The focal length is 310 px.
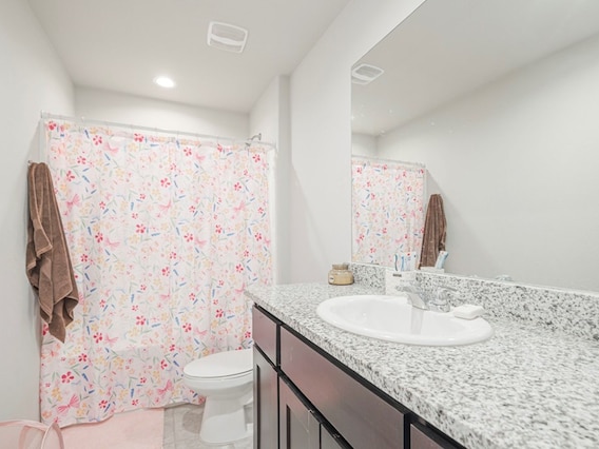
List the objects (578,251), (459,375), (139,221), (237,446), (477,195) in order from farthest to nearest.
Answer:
1. (139,221)
2. (237,446)
3. (477,195)
4. (578,251)
5. (459,375)

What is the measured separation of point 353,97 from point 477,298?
120cm

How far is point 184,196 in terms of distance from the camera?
88.4 inches

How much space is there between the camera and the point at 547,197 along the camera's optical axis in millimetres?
873

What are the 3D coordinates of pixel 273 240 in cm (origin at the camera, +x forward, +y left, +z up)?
(257, 21, -13)

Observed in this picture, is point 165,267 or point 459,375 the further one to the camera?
point 165,267

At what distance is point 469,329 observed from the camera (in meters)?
0.80

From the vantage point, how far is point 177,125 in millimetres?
3036

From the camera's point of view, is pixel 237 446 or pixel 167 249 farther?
pixel 167 249

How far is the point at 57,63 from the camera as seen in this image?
223 cm

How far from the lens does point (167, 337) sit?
2.17 m

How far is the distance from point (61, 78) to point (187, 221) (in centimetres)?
143

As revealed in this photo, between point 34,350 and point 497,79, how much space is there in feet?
8.38

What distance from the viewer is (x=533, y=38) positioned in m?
0.91

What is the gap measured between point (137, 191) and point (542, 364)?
7.37 feet

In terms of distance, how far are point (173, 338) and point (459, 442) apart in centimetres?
212

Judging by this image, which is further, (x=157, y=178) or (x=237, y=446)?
(x=157, y=178)

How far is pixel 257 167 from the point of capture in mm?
2466

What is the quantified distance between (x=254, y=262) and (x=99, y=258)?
102cm

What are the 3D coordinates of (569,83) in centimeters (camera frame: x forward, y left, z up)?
(83, -72, 37)

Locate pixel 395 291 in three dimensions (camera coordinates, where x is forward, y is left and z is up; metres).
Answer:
(1.26, -0.39, -0.27)

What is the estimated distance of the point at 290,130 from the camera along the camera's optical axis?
2.50 metres

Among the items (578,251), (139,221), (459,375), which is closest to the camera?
(459,375)
